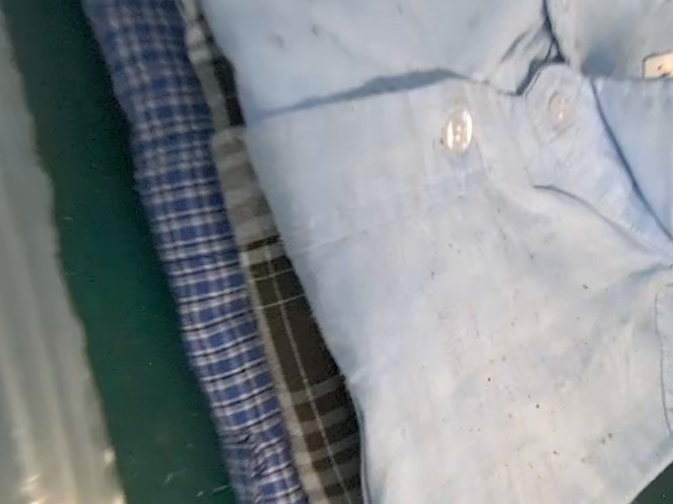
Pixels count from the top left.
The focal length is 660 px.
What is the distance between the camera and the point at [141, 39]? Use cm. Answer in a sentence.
The camera sees the point at [141, 39] at a depth of 18.2 centimeters.
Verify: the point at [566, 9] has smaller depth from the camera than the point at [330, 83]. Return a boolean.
False
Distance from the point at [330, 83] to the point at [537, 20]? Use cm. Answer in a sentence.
The actual distance between the point at [537, 20] and the point at [330, 83] is close to 8.3 centimeters.
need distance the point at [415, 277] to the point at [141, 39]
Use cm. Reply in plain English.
Straight-line distance, the point at [415, 277] to the point at [141, 39]: 9.0 centimeters.
